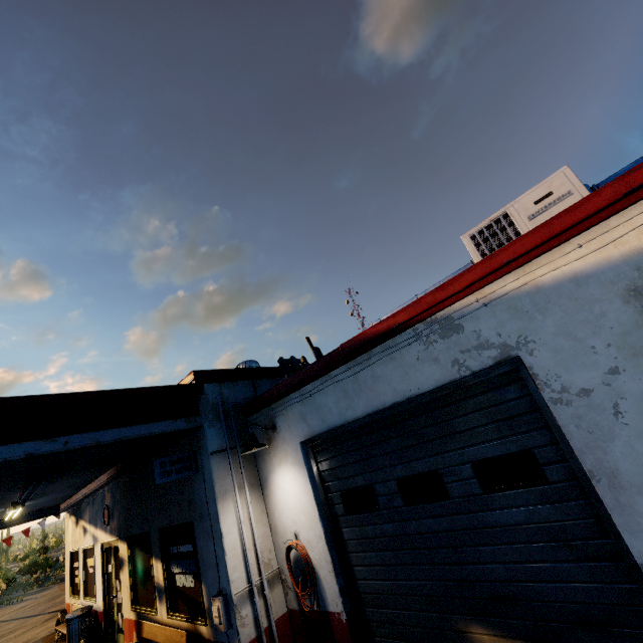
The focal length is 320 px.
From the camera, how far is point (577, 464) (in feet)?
9.80

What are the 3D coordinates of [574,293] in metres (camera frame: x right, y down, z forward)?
(2.35, -0.26, 2.99)

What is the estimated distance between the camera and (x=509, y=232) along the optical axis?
4250 mm

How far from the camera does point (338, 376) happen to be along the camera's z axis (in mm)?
4910

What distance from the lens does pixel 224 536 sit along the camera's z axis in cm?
524

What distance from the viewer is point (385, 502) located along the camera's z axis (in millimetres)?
4402

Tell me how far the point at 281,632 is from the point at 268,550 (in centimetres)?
113

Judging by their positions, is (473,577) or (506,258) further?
(473,577)

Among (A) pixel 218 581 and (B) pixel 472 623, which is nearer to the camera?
(B) pixel 472 623

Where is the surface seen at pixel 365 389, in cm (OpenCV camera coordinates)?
(62, 96, 455)

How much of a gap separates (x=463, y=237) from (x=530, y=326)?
1.91 metres

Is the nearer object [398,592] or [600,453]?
[600,453]

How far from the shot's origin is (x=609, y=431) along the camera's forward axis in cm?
277

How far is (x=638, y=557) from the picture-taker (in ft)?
8.53

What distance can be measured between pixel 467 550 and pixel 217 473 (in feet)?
13.1

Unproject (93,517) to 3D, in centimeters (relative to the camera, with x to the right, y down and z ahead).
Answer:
(-750, 647, 1059)

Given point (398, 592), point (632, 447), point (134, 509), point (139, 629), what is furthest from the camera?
point (134, 509)

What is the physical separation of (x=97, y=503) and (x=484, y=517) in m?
11.9

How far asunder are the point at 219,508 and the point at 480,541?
3.98m

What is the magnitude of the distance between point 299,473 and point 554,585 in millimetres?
3439

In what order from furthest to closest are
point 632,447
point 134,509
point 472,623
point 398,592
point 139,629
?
point 134,509 > point 139,629 > point 398,592 > point 472,623 > point 632,447

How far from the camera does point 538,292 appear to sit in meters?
3.19

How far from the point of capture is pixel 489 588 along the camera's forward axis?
3467 millimetres
